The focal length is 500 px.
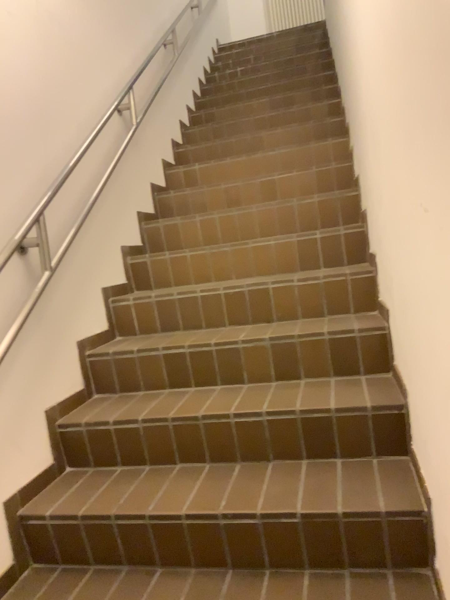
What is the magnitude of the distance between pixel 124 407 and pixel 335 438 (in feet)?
2.44

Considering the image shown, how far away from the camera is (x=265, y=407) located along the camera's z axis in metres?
1.62

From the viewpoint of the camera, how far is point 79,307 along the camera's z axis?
2.03 meters

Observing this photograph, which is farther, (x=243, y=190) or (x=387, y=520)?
(x=243, y=190)

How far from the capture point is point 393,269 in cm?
141

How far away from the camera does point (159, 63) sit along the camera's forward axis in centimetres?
337

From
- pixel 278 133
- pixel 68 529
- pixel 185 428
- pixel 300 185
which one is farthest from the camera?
pixel 278 133

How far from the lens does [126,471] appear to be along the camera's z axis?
1677 mm

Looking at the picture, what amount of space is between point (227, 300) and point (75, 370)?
0.68m

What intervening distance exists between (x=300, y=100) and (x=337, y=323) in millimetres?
2531

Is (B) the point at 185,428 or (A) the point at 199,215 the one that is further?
(A) the point at 199,215

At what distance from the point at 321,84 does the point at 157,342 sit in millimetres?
2839

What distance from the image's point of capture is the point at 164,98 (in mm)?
3416

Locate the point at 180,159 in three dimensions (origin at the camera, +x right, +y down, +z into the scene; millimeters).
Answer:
(-298, -919, 3449)

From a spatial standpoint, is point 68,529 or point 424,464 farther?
point 68,529

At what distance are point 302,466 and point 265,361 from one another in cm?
44

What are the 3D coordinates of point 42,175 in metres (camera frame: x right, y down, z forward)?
(-0.67, -0.44, 1.87)

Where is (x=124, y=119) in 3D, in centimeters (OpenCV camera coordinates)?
(-53, -93, 269)

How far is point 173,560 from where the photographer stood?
143 centimetres

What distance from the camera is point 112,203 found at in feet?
8.03

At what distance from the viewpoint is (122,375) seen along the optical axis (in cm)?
199

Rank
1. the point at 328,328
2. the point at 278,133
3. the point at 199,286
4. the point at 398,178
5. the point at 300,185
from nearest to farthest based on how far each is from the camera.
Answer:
the point at 398,178 → the point at 328,328 → the point at 199,286 → the point at 300,185 → the point at 278,133

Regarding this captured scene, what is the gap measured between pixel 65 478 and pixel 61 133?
132cm
